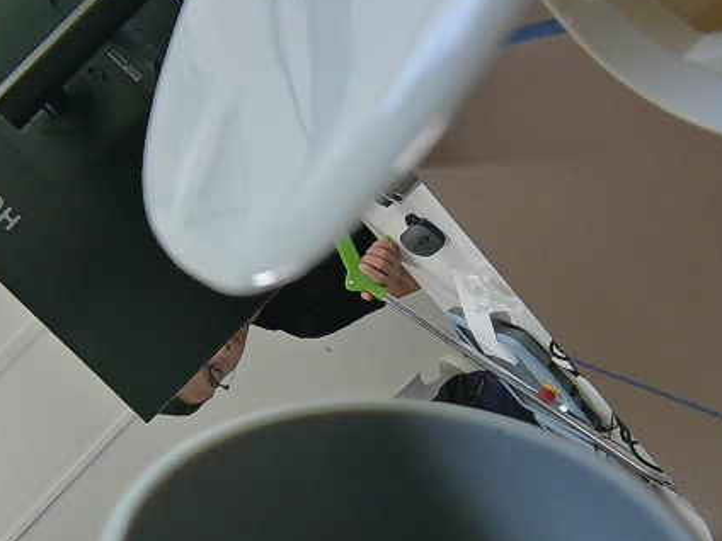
Quick one: how much further out is pixel (x=687, y=424) than pixel (x=389, y=407), in inches? Tell me briefly. Answer: 24.4 in behind.
How far off is pixel (x=540, y=341) from whoever took this picture, in inches? Tell me briefly. Answer: Its depth is about 49.8 in.
Quick one: pixel (x=57, y=484) or pixel (x=629, y=295), which is farther out from the camera? Tell me briefly. Answer: The more distant is pixel (x=57, y=484).
Find which of pixel (x=397, y=267) and pixel (x=704, y=397) lies farther from the camera. Tell me briefly. Answer: Pixel (x=397, y=267), it's more distant.
Please give distance of pixel (x=57, y=484) from pixel (x=704, y=397). (in inches) Tell me briefly. Answer: roughly 91.8 in
